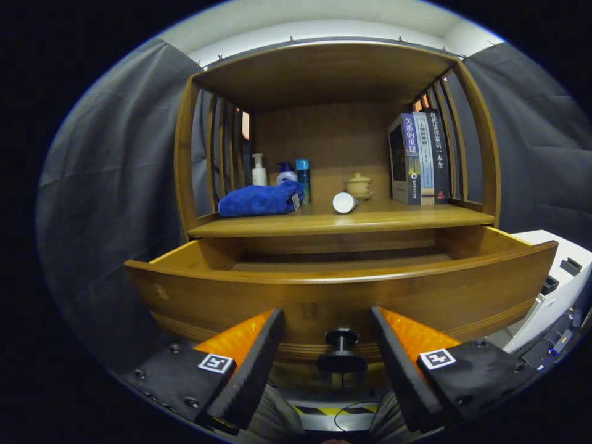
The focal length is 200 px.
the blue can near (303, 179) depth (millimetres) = 576
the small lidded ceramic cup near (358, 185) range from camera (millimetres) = 525
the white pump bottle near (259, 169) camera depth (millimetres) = 594
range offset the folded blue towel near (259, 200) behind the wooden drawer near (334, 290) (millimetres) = 281
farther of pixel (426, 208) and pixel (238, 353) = pixel (426, 208)
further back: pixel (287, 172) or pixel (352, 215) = pixel (287, 172)
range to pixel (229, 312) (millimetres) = 160
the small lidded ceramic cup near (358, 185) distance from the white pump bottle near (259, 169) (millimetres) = 299
